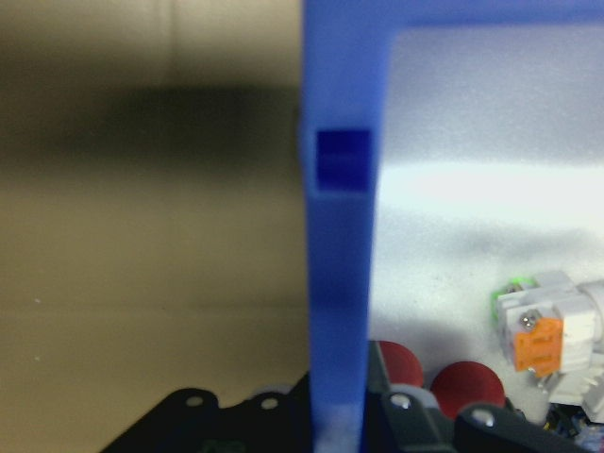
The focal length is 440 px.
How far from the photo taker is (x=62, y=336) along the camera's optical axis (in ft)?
1.166

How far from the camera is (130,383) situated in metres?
0.374

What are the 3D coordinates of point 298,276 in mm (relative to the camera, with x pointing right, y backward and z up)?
(-6, -350, -39)

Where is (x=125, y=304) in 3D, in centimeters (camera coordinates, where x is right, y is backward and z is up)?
(-14.4, -35.0, -6.2)

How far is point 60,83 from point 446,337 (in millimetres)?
293

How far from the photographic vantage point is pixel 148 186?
0.320m

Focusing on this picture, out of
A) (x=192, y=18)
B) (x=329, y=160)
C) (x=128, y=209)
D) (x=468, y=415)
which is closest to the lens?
(x=329, y=160)

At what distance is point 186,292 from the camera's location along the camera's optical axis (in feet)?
1.147

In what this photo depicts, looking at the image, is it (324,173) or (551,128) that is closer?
(324,173)

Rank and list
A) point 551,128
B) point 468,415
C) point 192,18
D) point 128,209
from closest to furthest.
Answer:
point 468,415, point 551,128, point 192,18, point 128,209

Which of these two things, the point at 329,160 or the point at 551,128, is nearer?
the point at 329,160

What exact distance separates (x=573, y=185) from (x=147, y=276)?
29.1 centimetres

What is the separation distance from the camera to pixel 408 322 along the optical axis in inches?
8.82

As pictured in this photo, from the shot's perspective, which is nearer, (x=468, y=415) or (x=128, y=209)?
(x=468, y=415)

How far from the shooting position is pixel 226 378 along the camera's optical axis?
1.241ft

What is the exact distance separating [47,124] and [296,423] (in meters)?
0.293

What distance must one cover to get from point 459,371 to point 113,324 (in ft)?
0.878

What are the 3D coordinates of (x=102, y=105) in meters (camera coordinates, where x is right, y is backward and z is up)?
(-0.140, -0.301, 0.084)

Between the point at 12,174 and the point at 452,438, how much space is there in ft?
1.102

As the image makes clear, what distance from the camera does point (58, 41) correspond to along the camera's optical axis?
0.939ft

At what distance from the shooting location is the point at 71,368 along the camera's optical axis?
36.5cm

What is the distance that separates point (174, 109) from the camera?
30.4 centimetres

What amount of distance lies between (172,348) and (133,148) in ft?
0.549
